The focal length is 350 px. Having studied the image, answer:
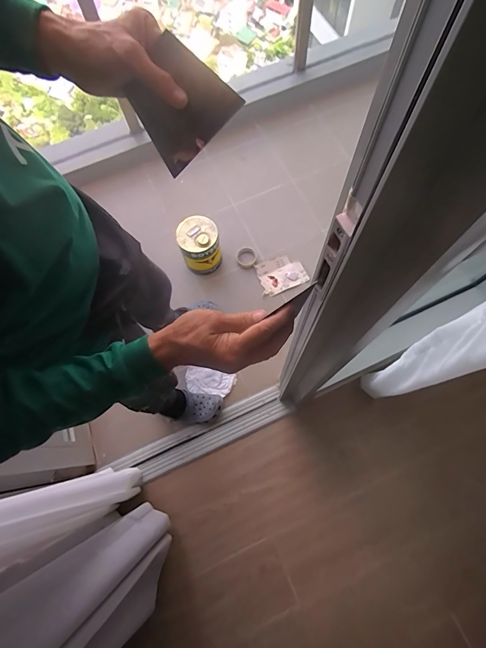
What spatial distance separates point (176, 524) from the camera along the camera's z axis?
111.1cm

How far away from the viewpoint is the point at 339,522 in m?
1.110

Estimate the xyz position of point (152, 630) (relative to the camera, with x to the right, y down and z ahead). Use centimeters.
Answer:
(-27.5, 93.0, 105.6)

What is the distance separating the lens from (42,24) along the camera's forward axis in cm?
32.0

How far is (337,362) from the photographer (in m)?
0.890

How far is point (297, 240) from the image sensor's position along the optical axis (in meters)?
1.502

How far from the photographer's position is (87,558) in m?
0.753

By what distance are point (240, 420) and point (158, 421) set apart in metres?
0.307

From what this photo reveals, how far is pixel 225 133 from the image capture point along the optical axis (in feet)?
5.361

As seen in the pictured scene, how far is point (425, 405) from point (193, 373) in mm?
839

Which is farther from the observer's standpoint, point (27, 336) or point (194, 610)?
point (194, 610)

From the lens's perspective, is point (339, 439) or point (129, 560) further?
point (339, 439)

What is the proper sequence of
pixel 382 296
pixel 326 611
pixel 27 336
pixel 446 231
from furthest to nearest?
pixel 326 611 → pixel 382 296 → pixel 446 231 → pixel 27 336

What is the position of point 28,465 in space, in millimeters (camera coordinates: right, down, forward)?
(-546, 359, 882)

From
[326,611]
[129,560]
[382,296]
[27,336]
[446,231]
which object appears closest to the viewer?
[27,336]

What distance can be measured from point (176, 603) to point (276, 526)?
396 millimetres

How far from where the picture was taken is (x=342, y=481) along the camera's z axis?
115.7cm

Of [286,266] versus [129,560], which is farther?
[286,266]

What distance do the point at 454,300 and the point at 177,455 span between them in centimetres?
108.8

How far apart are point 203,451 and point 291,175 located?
4.050ft

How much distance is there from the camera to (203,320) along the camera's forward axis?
36.2cm

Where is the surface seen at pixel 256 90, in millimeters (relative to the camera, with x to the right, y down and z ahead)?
(69, -1184, 1758)

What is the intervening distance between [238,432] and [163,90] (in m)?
1.052
